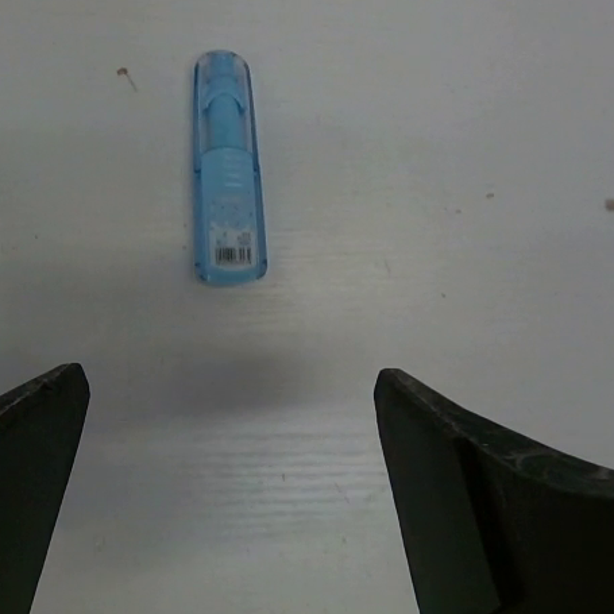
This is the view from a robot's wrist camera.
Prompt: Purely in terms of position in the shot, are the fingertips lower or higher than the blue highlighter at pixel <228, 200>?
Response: lower

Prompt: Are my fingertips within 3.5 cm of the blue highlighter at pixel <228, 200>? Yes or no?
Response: no

